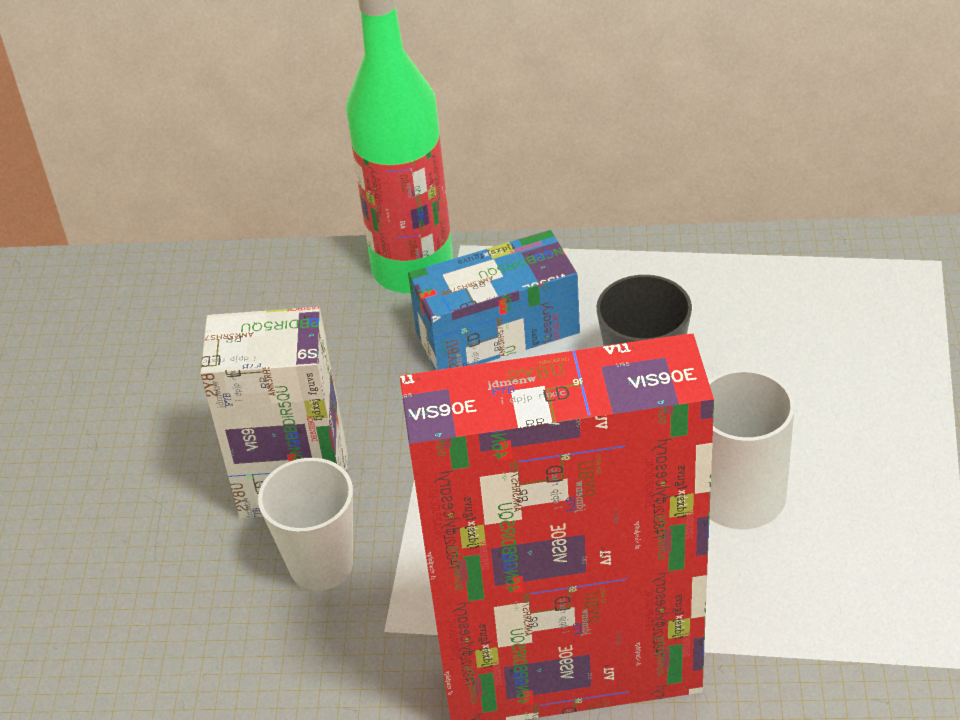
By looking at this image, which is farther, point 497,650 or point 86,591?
point 86,591

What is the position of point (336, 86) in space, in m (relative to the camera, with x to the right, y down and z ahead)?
(-0.153, -0.291, 1.844)

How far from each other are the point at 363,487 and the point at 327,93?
58.9cm

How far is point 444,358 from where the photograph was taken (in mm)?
1478

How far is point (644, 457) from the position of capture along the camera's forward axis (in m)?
1.059

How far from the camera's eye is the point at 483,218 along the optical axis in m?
1.972

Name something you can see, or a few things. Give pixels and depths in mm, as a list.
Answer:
- box [495, 302]: 1454 mm

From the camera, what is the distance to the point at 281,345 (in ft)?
4.232

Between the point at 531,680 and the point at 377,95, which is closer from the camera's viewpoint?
the point at 531,680

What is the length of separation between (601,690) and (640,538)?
17.0cm

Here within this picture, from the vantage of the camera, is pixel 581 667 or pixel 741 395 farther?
pixel 741 395

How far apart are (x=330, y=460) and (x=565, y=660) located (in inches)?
10.42

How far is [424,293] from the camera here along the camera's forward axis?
146.1 cm

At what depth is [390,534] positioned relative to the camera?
1.377 metres

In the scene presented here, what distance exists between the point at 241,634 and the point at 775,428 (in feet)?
1.449

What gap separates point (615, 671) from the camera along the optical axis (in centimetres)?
122.0

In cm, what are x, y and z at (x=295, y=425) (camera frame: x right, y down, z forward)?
(-14.1, 5.0, 132.1)

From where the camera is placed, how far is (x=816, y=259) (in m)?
1.562
